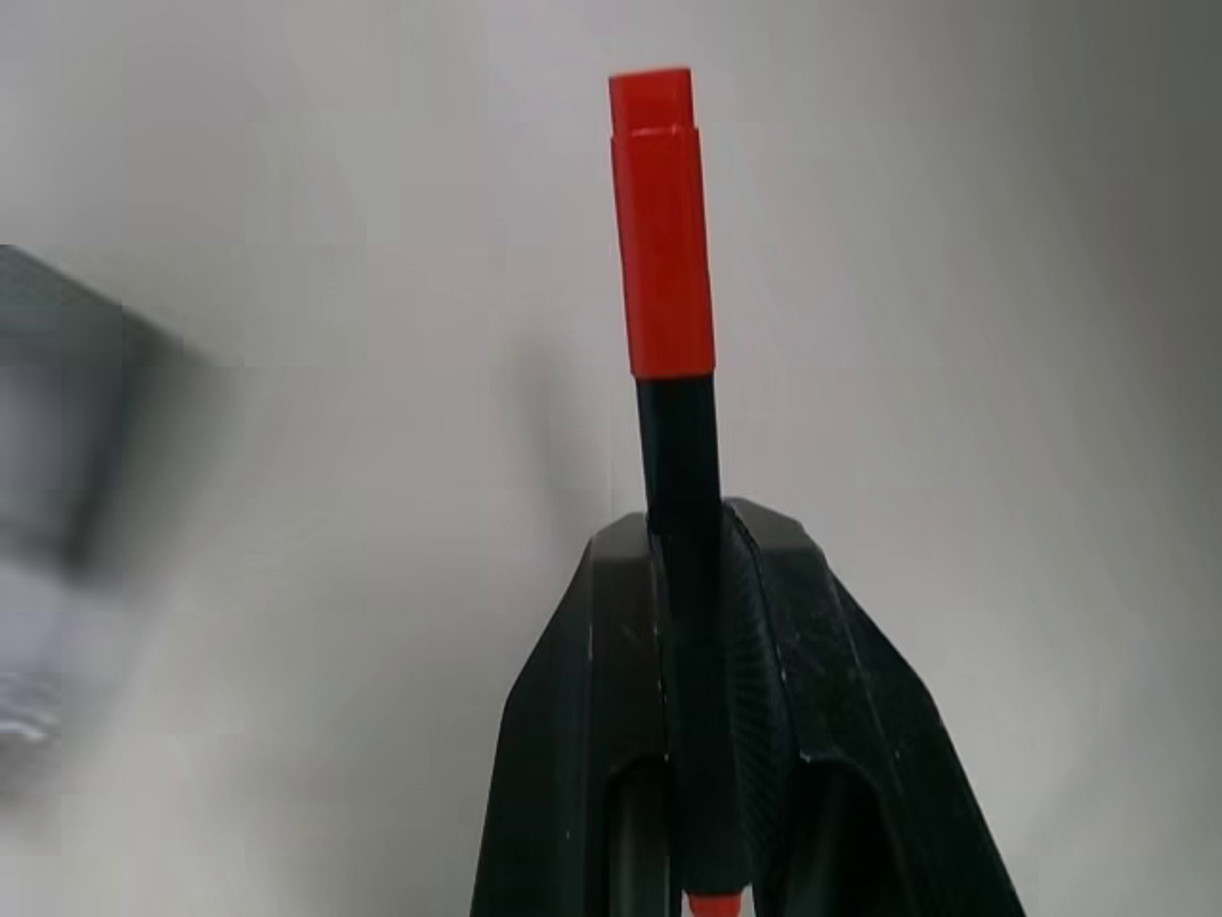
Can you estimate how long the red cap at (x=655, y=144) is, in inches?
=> 1.3 inches.
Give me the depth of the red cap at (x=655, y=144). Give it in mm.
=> 78 millimetres.
